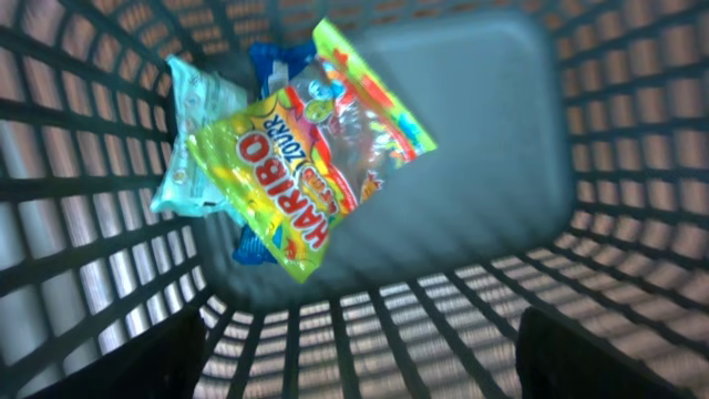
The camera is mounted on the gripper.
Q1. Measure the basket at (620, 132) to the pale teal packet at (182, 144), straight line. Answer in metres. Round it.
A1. 0.34

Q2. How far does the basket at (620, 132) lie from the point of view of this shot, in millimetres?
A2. 289

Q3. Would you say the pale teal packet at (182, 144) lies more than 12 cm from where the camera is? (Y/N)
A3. Y

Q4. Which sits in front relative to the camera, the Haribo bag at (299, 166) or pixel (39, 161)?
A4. pixel (39, 161)

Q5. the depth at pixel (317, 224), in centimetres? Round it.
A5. 28

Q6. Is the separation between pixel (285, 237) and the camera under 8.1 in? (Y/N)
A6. N

